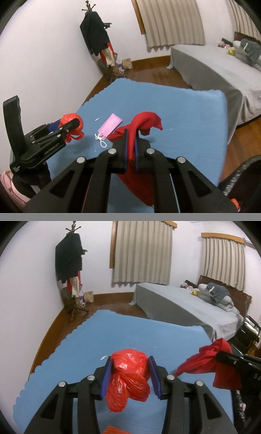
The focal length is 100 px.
1. Is distance camera to the red cloth at (147,121) smaller than 10 in? (Y/N)
Y
2. Which would the camera see as farther away: point (90,96) or the blue mat at (171,104)?
Point (90,96), it's more distant.
3. Work out how far the pink face mask at (110,125) is from the camera's viewpoint.
11.7 in or so.
4. Which is the far one, point (84,65) or point (118,32)?
The more distant is point (118,32).
5. Point (189,143) or point (100,148), farther from camera?
Point (100,148).
6. How far into the scene is point (151,60), counting from the camera?
It's roughly 86.5 in from the lens.
